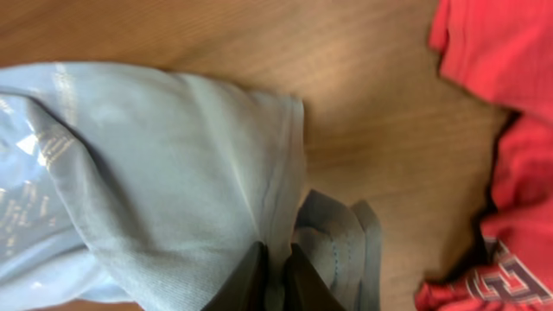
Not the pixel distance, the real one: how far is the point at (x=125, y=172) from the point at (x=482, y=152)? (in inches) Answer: 13.3 in.
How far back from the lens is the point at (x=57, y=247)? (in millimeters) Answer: 305 mm.
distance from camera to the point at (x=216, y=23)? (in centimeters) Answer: 26.8 cm.
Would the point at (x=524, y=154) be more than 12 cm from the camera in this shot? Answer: Yes.
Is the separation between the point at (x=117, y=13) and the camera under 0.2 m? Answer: No.
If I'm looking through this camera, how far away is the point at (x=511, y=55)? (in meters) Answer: 0.212 m.
